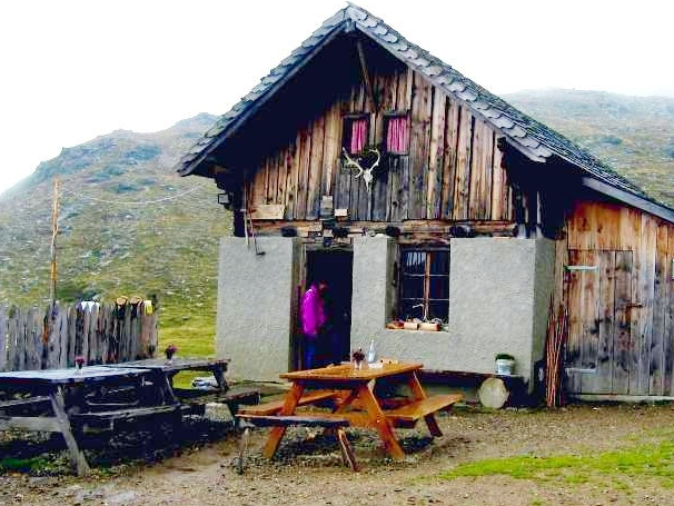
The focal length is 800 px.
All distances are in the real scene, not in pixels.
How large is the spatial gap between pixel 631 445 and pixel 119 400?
697 cm

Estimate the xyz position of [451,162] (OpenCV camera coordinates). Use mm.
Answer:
(1923, -1518, 13542)

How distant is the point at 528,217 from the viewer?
12.9 meters

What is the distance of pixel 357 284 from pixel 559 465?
20.2 feet

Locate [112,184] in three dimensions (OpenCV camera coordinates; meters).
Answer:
(-16.91, -5.19, 60.99)

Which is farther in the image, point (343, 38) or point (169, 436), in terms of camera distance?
point (343, 38)

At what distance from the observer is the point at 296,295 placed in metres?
14.5

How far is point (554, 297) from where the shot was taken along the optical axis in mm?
13580

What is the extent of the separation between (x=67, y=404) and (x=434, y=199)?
7.10 metres

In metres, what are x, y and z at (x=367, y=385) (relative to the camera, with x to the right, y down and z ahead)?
(0.33, 1.44, 8.72)

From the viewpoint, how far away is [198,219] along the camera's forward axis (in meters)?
49.6

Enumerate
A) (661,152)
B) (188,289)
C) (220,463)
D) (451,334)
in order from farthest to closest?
(661,152), (188,289), (451,334), (220,463)

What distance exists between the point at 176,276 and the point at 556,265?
28.2m

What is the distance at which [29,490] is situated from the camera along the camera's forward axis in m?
7.82

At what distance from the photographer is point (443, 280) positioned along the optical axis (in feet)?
45.2

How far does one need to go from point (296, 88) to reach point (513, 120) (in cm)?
431

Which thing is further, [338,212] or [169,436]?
[338,212]

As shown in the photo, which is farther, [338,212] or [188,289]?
[188,289]

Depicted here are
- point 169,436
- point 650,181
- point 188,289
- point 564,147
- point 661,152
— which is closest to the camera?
point 169,436

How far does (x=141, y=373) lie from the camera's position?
9683mm

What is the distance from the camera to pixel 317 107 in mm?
14659

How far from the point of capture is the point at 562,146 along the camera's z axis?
623 inches

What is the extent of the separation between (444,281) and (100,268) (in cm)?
3127
